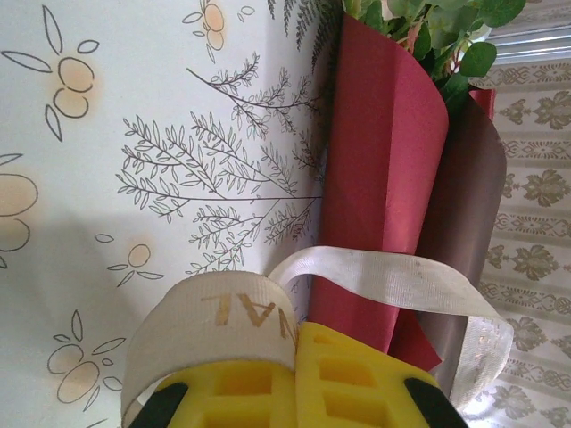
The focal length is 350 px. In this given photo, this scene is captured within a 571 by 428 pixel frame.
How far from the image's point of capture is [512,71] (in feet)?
2.170

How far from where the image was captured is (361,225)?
0.170m

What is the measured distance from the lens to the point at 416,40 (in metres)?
0.214

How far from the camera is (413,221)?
0.564 feet

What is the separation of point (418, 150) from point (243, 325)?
5.00 inches

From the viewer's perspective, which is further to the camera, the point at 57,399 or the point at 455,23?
the point at 455,23

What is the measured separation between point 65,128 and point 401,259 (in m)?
0.142

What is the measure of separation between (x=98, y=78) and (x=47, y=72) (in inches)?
0.53

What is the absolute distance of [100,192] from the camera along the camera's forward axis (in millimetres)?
106

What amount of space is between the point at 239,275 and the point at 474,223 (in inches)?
6.28

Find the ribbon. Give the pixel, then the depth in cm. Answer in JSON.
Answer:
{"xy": [375, 276], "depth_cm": 16.9}

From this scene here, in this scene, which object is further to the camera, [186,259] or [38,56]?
[186,259]

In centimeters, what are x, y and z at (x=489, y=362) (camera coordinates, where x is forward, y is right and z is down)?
(20.4, 11.9, 8.8)

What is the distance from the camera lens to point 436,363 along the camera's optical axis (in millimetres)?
167

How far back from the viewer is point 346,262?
0.575ft

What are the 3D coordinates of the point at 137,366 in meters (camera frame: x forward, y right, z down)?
(0.078, -0.034, 0.034)

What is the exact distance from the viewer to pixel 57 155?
0.095m

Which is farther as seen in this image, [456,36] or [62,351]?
[456,36]
